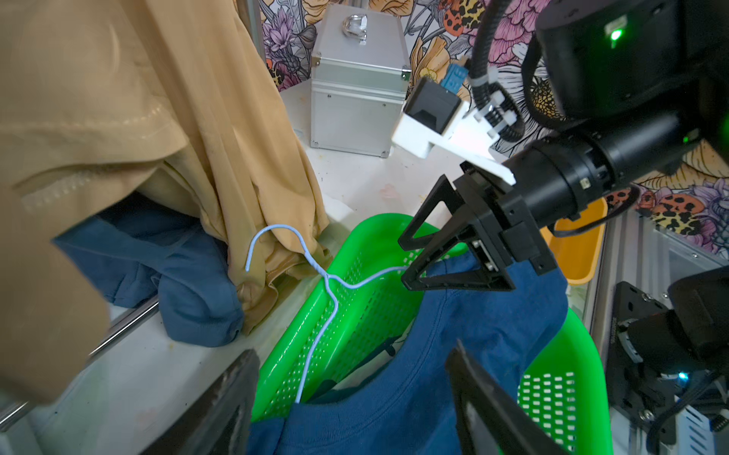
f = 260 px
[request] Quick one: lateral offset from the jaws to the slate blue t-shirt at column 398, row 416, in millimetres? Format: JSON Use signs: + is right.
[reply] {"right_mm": 35}
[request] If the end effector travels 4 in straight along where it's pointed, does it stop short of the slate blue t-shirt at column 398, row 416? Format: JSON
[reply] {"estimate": false}
